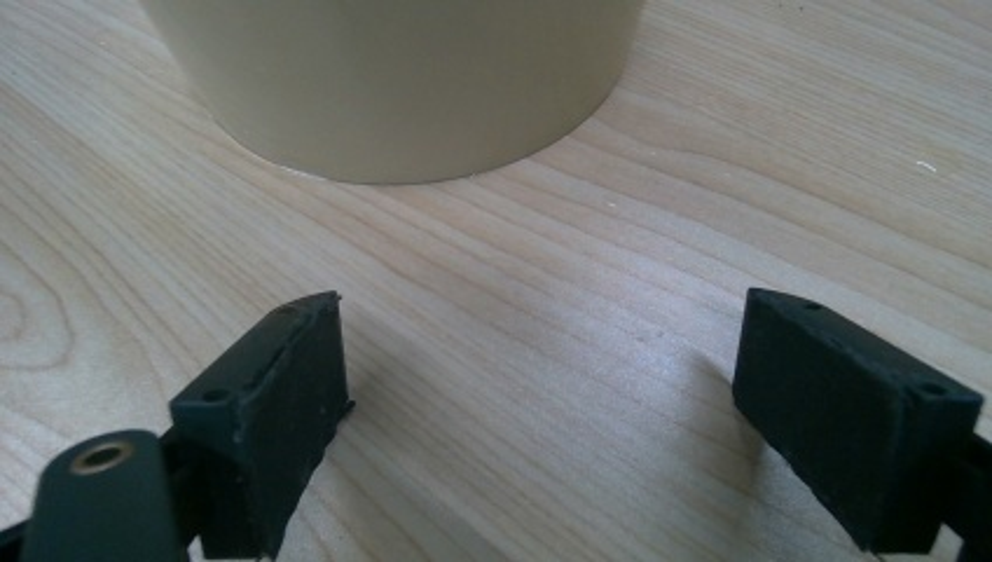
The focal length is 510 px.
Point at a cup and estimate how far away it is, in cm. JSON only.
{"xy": [370, 90], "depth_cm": 10.4}
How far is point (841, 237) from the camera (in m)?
0.120
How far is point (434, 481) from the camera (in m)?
0.094
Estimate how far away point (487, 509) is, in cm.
9.1
